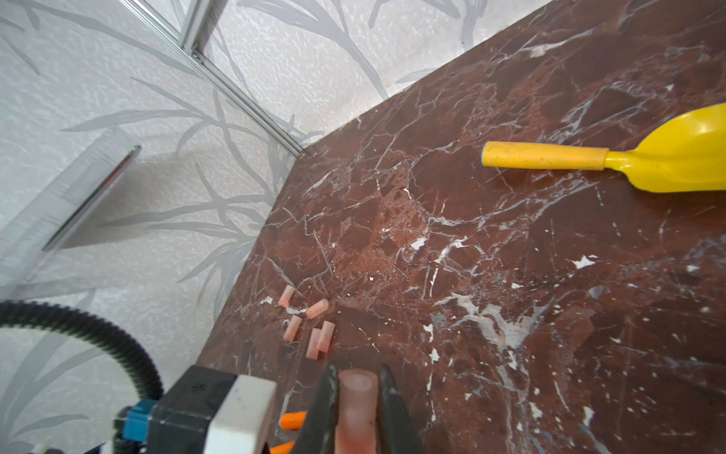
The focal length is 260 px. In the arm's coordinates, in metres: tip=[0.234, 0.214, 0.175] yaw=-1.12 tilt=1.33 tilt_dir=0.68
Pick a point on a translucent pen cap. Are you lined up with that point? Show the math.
Translucent pen cap: at (357, 396)
Going straight down, the gripper lands at: (351, 375)
Offset right in the picture ≈ 0.004 m
Offset up in the picture ≈ -0.008 m
Picture right, in the arm's axes = (cos(yaw), sin(yaw)) = (cos(-1.12), sin(-1.12)) = (0.436, -0.900)
Picture up, in the arm's axes = (-sin(yaw), cos(yaw)) = (0.900, 0.436)
Move = offset right × picture right + offset up × picture up = 0.004 × (0.436, -0.900) + (-0.008) × (0.900, 0.436) = (-0.005, -0.007) m
New position = tip + move = (0.234, 0.214) + (-0.005, -0.007) = (0.229, 0.207) m
Distance to move = √((-0.005)² + (-0.007)²) = 0.009 m
Lined up (within 0.02 m)? 0.009 < 0.02, so yes
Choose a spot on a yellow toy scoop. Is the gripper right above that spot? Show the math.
Yellow toy scoop: at (628, 157)
Going straight down, the gripper lands at: (351, 375)
Offset right in the picture ≈ 0.162 m
Offset up in the picture ≈ 0.151 m
Picture right, in the arm's axes = (cos(yaw), sin(yaw)) = (cos(-1.12), sin(-1.12)) = (0.436, -0.900)
Picture up, in the arm's axes = (-sin(yaw), cos(yaw)) = (0.900, 0.436)
Move = offset right × picture right + offset up × picture up = 0.162 × (0.436, -0.900) + 0.151 × (0.900, 0.436) = (0.207, -0.080) m
New position = tip + move = (0.234, 0.214) + (0.207, -0.080) = (0.441, 0.134) m
Distance to move = √(0.207² + (-0.080)²) = 0.222 m
Lined up (within 0.02 m)? 0.222 ≥ 0.02, so no
